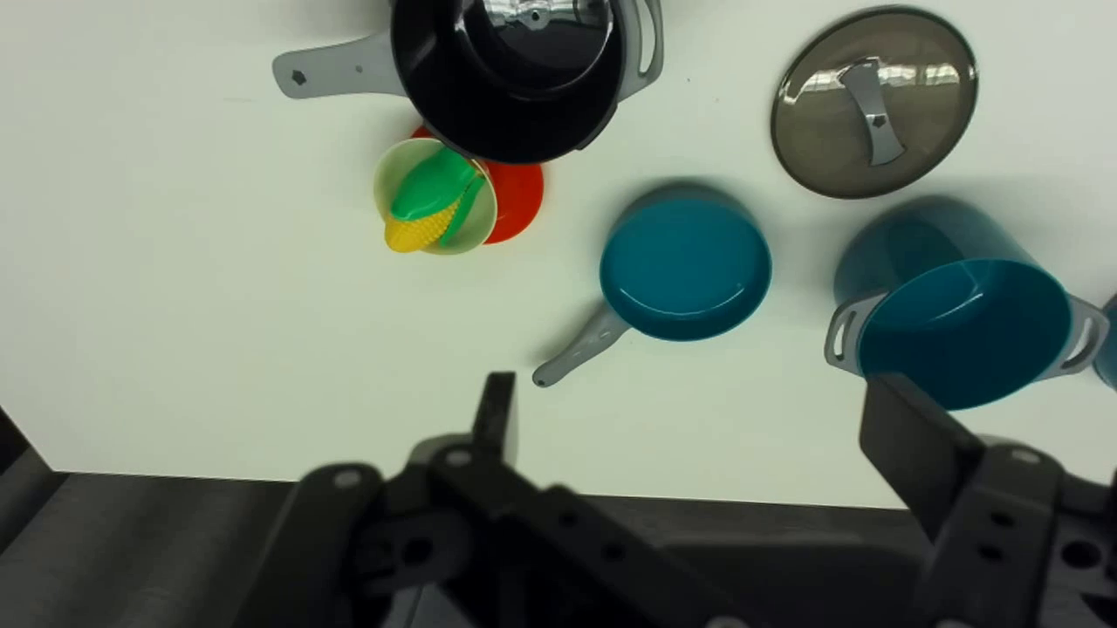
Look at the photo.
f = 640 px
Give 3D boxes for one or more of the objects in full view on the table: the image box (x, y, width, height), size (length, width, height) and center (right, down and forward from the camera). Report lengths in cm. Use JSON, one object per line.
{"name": "blue frying pan", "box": [532, 185, 240, 202], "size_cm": [18.2, 10.9, 2.2], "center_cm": [7.4, -1.0, 46.4]}

